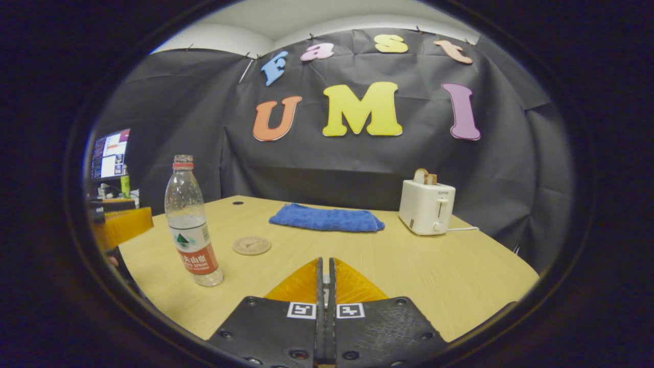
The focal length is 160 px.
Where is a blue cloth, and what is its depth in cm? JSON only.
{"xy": [332, 220], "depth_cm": 49.6}
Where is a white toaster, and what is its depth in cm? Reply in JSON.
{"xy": [427, 200], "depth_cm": 38.3}
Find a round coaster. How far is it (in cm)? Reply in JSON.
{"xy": [251, 246], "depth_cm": 31.7}
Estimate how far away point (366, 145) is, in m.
0.656
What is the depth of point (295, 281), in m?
0.098
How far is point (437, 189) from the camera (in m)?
0.369
